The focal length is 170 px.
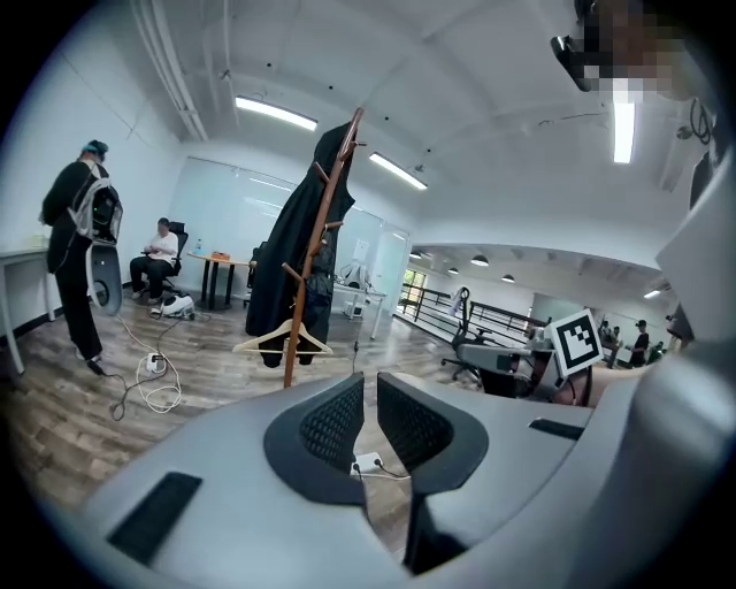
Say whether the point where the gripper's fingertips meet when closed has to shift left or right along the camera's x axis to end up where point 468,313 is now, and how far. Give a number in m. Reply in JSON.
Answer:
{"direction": "right", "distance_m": 1.324}

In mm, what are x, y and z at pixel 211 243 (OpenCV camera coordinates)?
(-2848, -856, 2438)

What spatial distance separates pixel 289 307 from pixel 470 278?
5166mm

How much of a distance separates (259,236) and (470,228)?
4360 millimetres

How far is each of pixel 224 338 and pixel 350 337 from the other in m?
1.73

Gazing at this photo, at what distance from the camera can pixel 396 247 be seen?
14.685ft

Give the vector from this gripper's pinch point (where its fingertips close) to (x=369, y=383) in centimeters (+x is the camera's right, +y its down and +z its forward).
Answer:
(-0.4, 87.1, 149.8)

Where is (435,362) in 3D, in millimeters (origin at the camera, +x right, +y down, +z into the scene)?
(982, 1078, 2396)

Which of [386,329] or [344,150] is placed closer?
[344,150]

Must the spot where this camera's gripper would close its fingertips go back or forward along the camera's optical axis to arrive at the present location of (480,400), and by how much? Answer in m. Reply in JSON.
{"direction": "back", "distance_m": 0.048}

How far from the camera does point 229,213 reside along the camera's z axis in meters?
2.51

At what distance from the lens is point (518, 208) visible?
260.1 cm

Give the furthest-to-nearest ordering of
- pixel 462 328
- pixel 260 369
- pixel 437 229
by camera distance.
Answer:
pixel 437 229 > pixel 462 328 > pixel 260 369

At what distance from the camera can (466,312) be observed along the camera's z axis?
2129 millimetres

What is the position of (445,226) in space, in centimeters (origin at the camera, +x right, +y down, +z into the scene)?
(187.2, -159.3, 393.5)

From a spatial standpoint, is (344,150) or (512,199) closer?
(344,150)

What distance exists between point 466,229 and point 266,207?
13.730 feet

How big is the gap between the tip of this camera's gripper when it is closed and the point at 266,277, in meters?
0.66

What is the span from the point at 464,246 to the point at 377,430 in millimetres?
3896

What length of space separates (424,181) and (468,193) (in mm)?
1090

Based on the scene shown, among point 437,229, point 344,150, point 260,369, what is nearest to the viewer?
point 344,150

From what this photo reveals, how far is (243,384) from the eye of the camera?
107.3 cm

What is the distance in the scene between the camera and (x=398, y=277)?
465.5 centimetres

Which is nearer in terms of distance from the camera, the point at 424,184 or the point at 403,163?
the point at 424,184

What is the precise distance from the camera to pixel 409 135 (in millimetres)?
2594

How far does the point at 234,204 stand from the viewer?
252.1 centimetres

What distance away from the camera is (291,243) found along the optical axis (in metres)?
0.63
